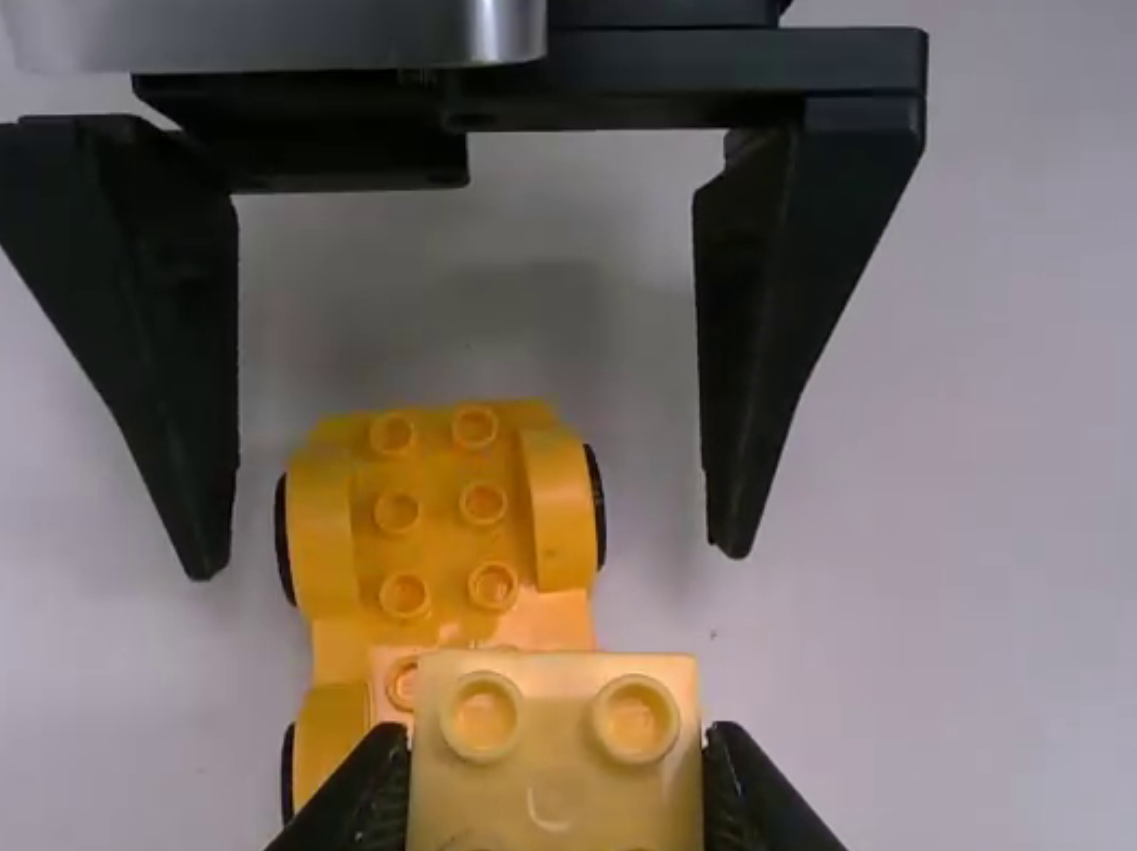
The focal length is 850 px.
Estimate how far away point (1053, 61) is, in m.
0.257
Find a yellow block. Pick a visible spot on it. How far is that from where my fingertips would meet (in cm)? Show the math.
Where the fingertips would meet: pixel (549, 776), depth ≈ 9.5 cm
Yellow block: pixel (557, 819), depth ≈ 8.8 cm
Forward = object depth - fingertip depth = 8.8 - 9.5 = -0.7 cm
Right of the fingertips ≈ 0.1 cm
Down from the fingertips ≈ 0.2 cm
Total distance = sqrt(forward^2 + right^2 + down^2) = sqrt((-0.7)^2 + 0.1^2 + 0.2^2) = 0.7 cm
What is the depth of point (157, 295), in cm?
13.2
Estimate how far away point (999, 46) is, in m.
0.258
